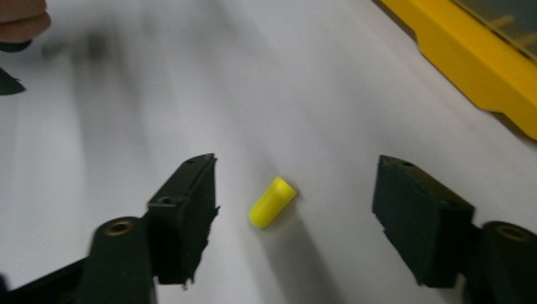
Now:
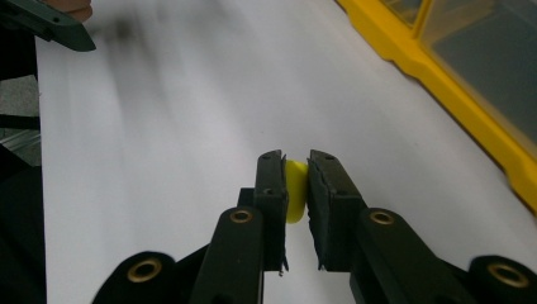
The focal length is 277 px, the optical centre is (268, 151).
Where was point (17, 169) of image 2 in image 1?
out of view
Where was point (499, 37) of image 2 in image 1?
out of view
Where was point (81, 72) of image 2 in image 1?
[35, 104]
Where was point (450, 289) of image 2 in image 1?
on the gripper
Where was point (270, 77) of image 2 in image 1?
[302, 127]
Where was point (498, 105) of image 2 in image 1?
out of view
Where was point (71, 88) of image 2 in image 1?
[18, 126]
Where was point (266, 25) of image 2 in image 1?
[292, 47]
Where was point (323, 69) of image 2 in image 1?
[382, 117]
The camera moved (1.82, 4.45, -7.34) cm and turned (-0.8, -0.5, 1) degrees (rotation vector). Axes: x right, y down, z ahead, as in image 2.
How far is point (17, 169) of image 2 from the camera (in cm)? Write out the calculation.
Same point in image 1: out of view, so can't triangulate
Estimated depth ≈ 41.7 cm
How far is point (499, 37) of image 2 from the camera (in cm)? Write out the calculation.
Same point in image 1: out of view, so can't triangulate
Estimated depth ≈ 13.0 cm
